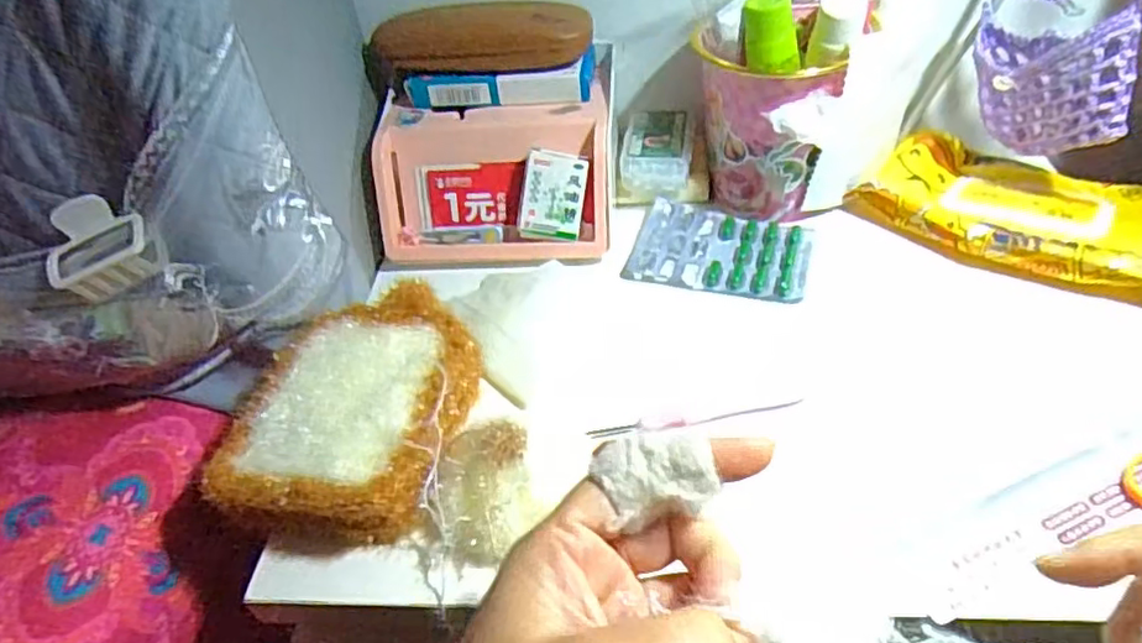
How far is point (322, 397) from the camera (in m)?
0.377
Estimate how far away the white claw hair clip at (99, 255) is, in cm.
36.5
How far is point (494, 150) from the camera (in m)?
0.495
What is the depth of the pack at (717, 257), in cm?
50.4
